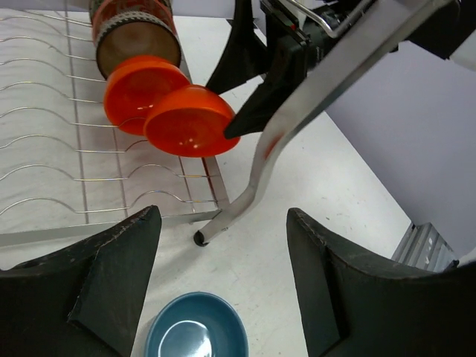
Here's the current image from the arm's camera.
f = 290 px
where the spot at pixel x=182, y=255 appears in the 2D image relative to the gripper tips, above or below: below
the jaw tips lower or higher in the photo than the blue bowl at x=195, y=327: higher
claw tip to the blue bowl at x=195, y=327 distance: 0.251 meters
